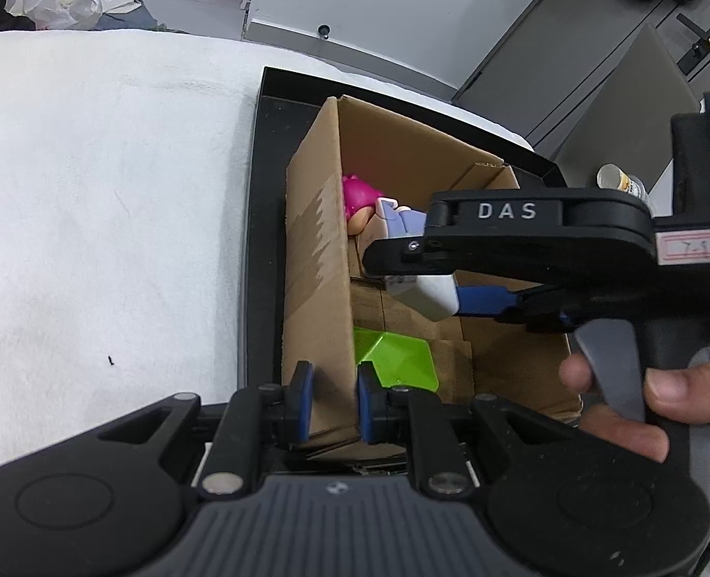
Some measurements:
In the actual world, the surface at <544, 92> is how far from the surface at <145, 377>? No need to be exact. Say it as you would aloud.
Answer: One hundred thirty-seven centimetres
Does the surface at <327, 409> fall at a range of less than 7 centimetres from the camera? (Y/N)
Answer: N
please estimate depth for the surface at <544, 92>
No need to be exact. Say it as you would aloud.
Answer: One hundred eight centimetres
Checking: how far is the surface at <338, 442> from my camera right now? No need to be exact. Say it as you would aloud.
Answer: Fifteen centimetres
Q: distance between the surface at <327, 409> and the surface at <234, 202>? No need to be exact. Say it as you would aloud.
Answer: Nineteen centimetres
Quick check: how far is the surface at <600, 22> from the surface at <338, 442>? No need to be exact. Say it as you would aloud.
Answer: One hundred thirty-nine centimetres
